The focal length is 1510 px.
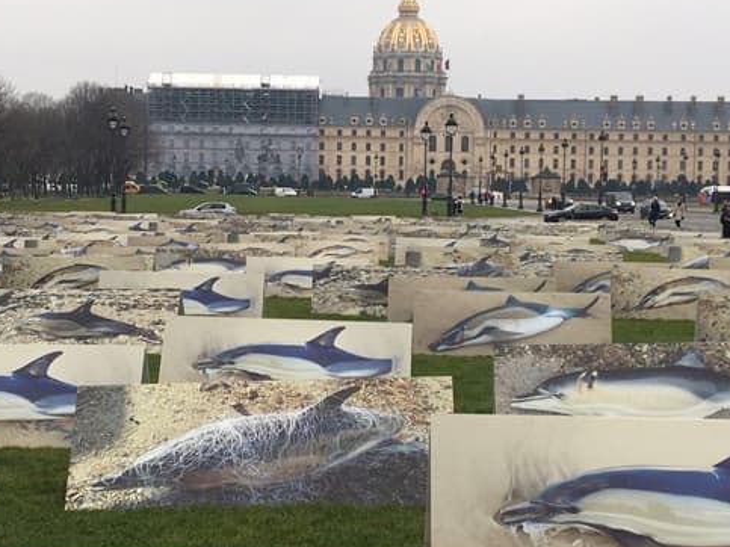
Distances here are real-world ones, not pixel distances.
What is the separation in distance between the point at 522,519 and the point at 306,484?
6.28ft

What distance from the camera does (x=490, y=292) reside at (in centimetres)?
1583

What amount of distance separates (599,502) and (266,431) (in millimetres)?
2344

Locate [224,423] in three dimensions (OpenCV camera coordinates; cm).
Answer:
(-82, 88, 886)

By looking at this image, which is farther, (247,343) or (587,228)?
(587,228)

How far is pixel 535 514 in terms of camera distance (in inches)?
285

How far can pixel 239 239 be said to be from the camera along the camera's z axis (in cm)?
2920

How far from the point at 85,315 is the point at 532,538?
7957mm

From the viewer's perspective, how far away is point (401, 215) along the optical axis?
74.3m

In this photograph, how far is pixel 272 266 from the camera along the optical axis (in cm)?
2265

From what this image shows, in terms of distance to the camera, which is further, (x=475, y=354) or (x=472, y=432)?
(x=475, y=354)

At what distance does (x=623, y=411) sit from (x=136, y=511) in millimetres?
3224

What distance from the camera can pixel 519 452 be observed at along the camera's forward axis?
24.3 feet

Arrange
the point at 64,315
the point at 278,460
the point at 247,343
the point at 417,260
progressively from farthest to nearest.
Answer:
1. the point at 417,260
2. the point at 64,315
3. the point at 247,343
4. the point at 278,460

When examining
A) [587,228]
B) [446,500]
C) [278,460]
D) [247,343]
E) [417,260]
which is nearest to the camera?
[446,500]

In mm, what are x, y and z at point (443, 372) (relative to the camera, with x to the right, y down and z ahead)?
(737, 929, 14224)

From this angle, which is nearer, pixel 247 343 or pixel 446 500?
pixel 446 500

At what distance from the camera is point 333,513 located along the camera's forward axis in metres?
8.54

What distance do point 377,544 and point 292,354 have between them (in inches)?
147

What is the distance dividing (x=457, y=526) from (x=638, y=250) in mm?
31501

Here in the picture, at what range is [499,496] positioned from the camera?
7249mm

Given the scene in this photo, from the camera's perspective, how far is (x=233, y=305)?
16.6 meters

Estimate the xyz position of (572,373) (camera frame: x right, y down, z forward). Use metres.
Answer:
(1.34, 0.65, 9.84)
